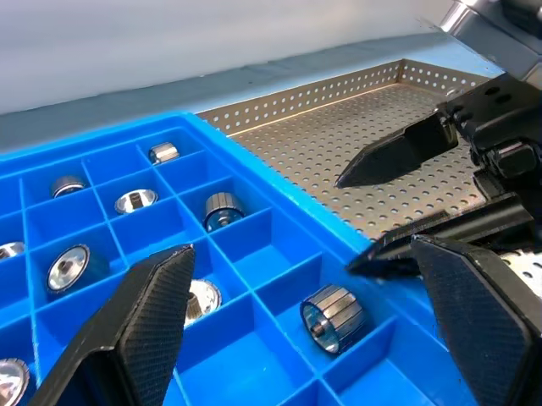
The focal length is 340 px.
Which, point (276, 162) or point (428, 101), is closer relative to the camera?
point (276, 162)

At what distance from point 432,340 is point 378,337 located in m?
0.024

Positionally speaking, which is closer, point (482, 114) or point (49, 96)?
point (482, 114)

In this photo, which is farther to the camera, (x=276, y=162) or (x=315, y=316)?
(x=276, y=162)

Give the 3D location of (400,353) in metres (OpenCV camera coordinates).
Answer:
(0.068, 0.078, 0.173)

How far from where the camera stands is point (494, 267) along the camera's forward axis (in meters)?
0.074

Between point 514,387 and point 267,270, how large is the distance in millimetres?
182

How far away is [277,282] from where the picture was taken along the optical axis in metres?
0.189

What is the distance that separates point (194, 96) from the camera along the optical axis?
54.0 cm

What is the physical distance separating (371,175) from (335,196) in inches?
4.30

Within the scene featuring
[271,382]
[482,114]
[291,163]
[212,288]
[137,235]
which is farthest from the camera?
[291,163]

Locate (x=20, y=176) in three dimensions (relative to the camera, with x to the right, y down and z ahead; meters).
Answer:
(-0.210, -0.024, 0.278)

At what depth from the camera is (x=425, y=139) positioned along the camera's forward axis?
0.604 feet

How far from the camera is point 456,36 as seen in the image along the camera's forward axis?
12.1 cm

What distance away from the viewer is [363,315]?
184 millimetres

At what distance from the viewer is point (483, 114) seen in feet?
0.455

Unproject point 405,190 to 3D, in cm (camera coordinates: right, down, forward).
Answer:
(13.0, -1.4, 32.1)

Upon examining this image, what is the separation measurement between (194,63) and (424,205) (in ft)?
1.612

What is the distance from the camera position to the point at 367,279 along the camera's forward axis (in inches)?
6.97

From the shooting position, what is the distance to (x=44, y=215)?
0.255m

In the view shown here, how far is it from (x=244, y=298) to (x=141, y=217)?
0.373 ft

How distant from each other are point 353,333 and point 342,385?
0.026 m

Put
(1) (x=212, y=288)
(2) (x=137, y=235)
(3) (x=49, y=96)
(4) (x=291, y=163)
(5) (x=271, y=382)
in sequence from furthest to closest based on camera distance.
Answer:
(3) (x=49, y=96) > (4) (x=291, y=163) > (2) (x=137, y=235) > (1) (x=212, y=288) > (5) (x=271, y=382)
